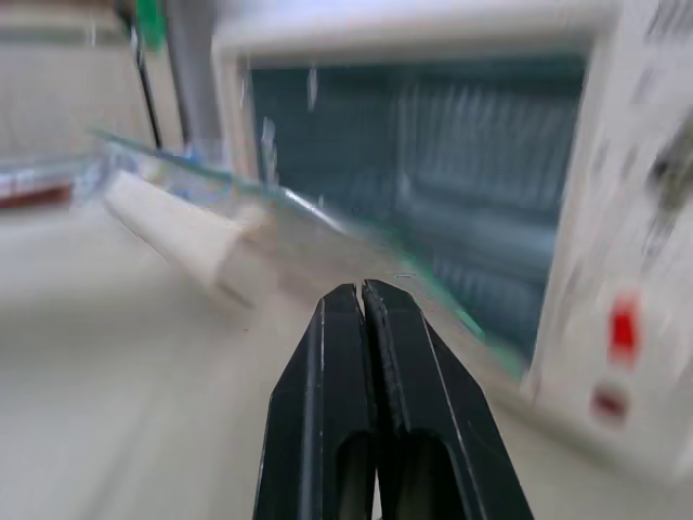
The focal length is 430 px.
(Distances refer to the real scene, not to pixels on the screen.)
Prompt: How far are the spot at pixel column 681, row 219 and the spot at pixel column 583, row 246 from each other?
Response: About 1.3 inches.

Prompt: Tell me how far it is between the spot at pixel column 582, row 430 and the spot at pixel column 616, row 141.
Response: It's about 5.3 inches.

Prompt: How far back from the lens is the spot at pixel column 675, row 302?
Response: 5.8 inches from the camera.

